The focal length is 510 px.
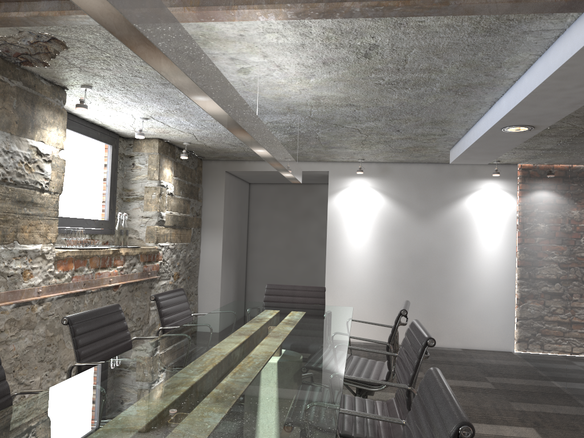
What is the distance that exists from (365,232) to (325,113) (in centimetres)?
252

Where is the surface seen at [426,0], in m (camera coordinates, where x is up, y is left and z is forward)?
(0.79, -0.48, 1.82)

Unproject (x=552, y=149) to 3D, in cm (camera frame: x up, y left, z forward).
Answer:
(65, -246, 477)

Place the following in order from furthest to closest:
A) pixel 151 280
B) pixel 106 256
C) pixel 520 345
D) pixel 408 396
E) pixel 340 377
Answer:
pixel 520 345 → pixel 151 280 → pixel 106 256 → pixel 408 396 → pixel 340 377

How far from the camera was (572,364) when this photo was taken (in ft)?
13.7

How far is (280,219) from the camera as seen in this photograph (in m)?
7.58

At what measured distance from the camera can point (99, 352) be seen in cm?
230

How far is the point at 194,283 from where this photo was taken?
20.2 ft

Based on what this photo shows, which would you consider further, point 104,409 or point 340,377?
point 340,377

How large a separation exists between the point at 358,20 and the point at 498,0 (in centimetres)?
60

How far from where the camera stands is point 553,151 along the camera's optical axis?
474 cm

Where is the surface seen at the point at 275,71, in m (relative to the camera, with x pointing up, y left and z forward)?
(0.84, 0.10, 2.87)

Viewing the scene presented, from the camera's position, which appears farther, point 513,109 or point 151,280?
point 151,280

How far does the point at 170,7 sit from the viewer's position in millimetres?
1997

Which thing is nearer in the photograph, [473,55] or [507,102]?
[473,55]

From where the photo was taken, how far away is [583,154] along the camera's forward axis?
13.4 ft

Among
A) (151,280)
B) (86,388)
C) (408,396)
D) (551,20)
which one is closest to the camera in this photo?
(86,388)

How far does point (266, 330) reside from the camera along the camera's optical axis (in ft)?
8.84

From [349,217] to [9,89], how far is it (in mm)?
4012

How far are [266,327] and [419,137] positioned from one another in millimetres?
2569

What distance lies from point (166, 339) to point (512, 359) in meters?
4.28

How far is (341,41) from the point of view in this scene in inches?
94.8

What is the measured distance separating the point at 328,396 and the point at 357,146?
3.77 meters
